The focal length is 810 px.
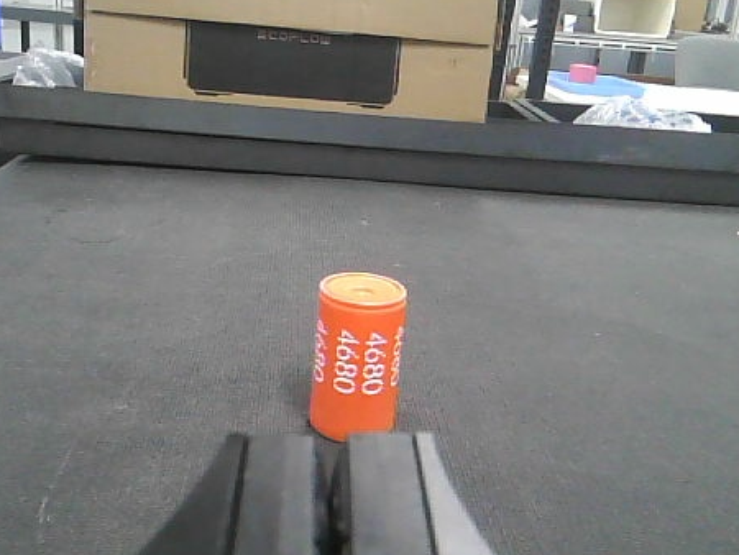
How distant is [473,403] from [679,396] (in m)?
0.133

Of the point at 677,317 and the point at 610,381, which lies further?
the point at 677,317

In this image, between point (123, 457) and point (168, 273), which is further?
point (168, 273)

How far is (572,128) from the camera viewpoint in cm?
93.9

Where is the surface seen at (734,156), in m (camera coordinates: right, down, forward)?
(0.413, -0.138, 0.959)

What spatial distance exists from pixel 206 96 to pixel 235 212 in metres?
0.192

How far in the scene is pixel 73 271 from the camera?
1.992 ft

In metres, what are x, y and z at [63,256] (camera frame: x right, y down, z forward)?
(-0.244, -0.016, 0.636)

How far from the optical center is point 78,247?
2.161 feet

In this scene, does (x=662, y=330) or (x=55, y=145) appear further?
(x=55, y=145)

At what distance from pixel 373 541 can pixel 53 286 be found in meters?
0.542

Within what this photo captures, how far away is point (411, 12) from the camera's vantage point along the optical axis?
898mm

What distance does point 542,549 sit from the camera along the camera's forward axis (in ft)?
1.188

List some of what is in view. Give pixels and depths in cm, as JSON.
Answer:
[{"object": "large cardboard box", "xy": [293, 7], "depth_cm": 88.4}]

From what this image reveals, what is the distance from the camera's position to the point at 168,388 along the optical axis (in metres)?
0.456

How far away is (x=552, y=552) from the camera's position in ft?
1.182

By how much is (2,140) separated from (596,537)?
2.534 feet

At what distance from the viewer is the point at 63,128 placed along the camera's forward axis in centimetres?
88.6
